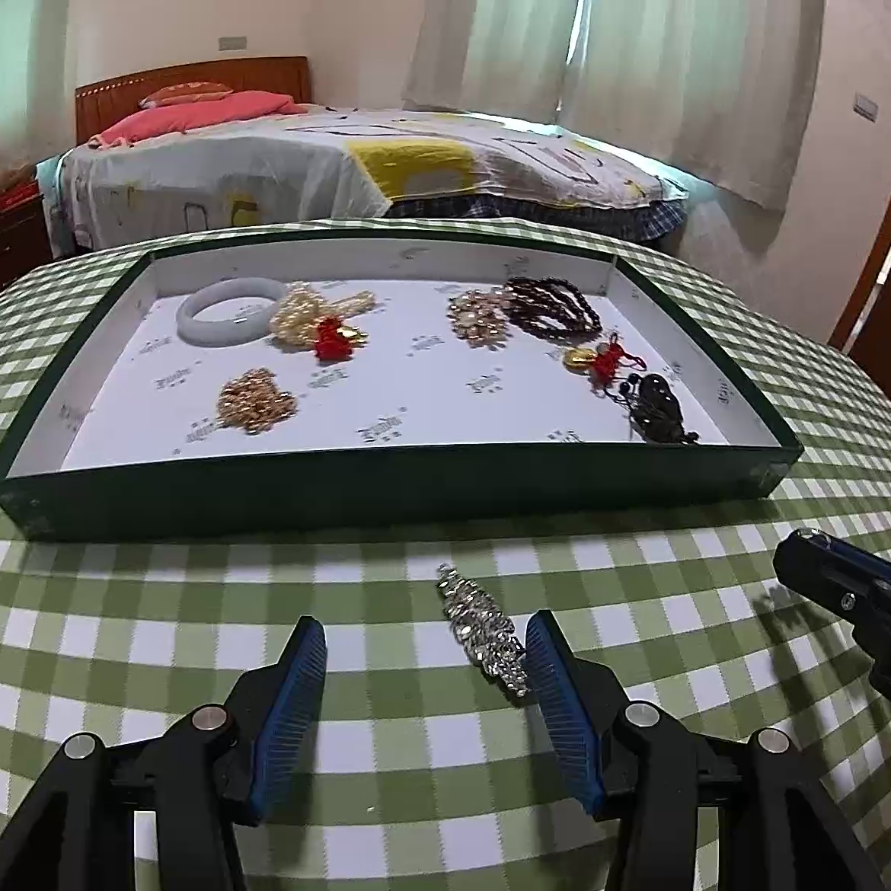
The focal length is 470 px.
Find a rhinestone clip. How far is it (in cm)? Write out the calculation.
Position in the image: (480, 637)
Opposite edges: (462, 645), (505, 614)
Span in pixels = √((505 - 462)² + (645 - 614)²) = 53 px
Physical span ≈ 1.5 cm
Distance = focal length · physical span / span in pixels = 470 · 1.5 / 53 = 13.3 cm
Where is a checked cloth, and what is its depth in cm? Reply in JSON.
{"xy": [39, 609], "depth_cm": 11.6}
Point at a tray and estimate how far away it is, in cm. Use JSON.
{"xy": [391, 487], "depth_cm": 13.9}
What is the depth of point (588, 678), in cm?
9.0
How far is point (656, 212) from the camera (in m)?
1.114
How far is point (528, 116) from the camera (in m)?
1.303
